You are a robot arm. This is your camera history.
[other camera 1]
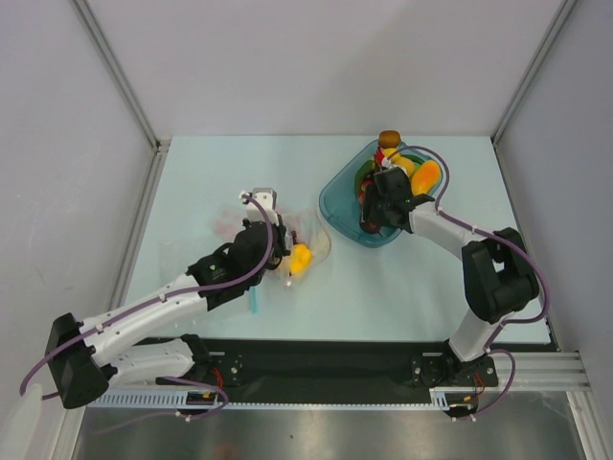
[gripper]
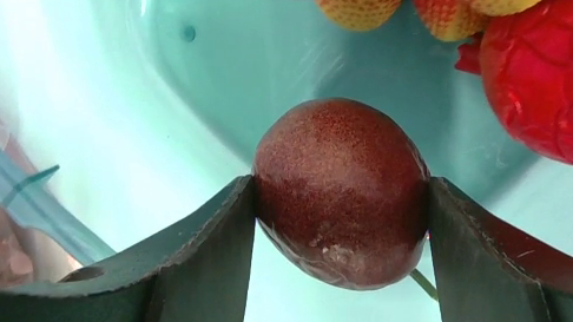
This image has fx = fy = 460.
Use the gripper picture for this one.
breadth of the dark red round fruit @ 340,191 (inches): 2.1
